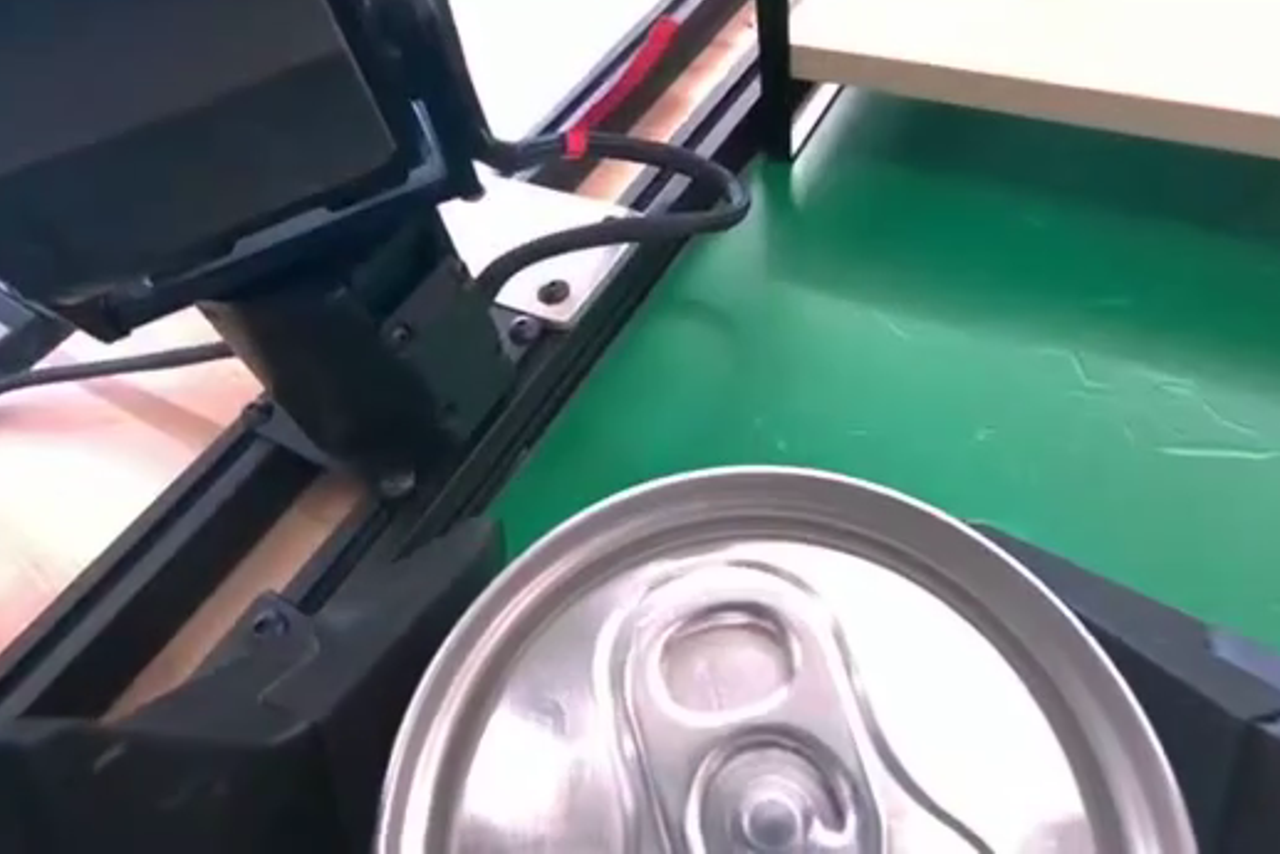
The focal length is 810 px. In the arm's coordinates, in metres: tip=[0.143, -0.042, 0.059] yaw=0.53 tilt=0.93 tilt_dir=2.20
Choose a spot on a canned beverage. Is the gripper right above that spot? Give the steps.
Canned beverage: pixel (761, 669)
Where the gripper would land: (729, 557)
Gap right in the picture ≈ 0.003 m
Gap up in the picture ≈ -0.020 m
Picture right, in the arm's axes = (cos(yaw), sin(yaw)) = (cos(0.53), sin(0.53)) = (0.863, 0.506)
Picture up, in the arm's axes = (-sin(yaw), cos(yaw)) = (-0.506, 0.863)
Move = gap right * picture right + gap up * picture up = 0.003 * (0.863, 0.506) + (-0.020) * (-0.506, 0.863) = (0.013, -0.016) m
Goal = tip + move = (0.143, -0.042) + (0.013, -0.016) = (0.156, -0.058) m
Length of the move = sqrt(0.013^2 + (-0.016)^2) = 0.021 m
Lined up (within 0.02 m)? 0.021 >= 0.02, so no
